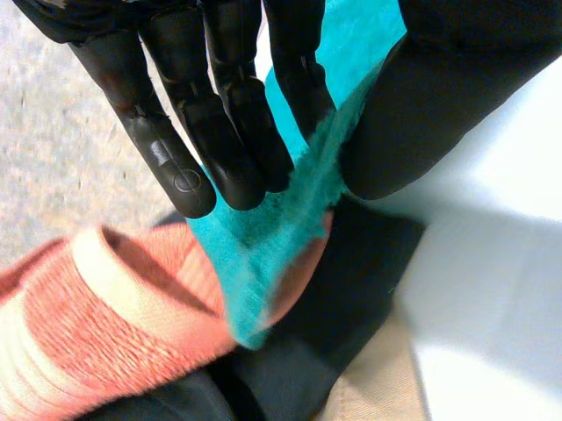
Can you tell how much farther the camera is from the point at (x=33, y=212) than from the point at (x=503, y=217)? about 14.0 in
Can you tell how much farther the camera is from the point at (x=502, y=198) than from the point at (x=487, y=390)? about 0.9 in
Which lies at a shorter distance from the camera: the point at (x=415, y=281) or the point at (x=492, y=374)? the point at (x=492, y=374)
